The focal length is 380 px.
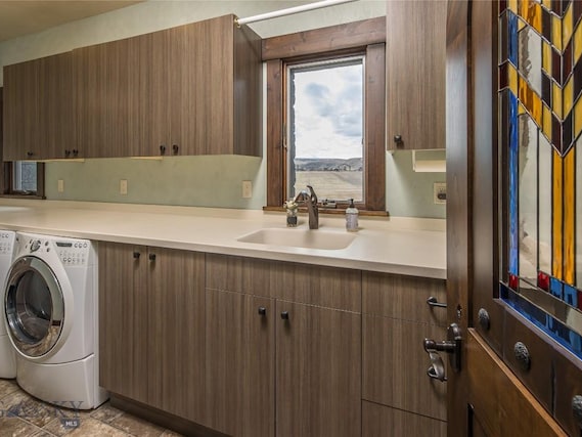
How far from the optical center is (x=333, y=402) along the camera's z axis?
1.38m

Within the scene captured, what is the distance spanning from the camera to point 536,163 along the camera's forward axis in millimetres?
488

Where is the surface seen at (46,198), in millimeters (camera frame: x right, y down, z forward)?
(-2131, -179, 3243)

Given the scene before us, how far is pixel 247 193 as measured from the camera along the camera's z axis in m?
2.39

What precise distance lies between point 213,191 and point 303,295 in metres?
1.31

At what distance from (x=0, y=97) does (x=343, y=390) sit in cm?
402

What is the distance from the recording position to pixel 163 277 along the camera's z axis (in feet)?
5.60

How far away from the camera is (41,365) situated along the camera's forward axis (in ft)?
6.44

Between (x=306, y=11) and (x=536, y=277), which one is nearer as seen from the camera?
(x=536, y=277)

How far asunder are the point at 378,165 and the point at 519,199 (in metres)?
1.51

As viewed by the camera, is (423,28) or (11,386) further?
(11,386)

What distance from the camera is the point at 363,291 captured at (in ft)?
4.32

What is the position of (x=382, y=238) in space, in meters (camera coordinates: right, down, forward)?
(0.42, 0.09, 1.73)

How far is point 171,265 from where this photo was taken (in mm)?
1684

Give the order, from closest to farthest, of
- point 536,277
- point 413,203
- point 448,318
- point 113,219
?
point 536,277 → point 448,318 → point 413,203 → point 113,219

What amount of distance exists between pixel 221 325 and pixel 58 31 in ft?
10.2

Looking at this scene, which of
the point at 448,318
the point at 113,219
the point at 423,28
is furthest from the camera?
the point at 113,219

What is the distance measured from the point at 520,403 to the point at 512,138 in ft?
1.18

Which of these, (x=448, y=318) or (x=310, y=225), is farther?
(x=310, y=225)

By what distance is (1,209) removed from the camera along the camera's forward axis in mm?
3109

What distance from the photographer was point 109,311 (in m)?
1.86

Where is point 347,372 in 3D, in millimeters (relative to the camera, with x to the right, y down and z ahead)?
(202, 552, 1352)

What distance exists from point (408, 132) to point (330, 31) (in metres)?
0.85
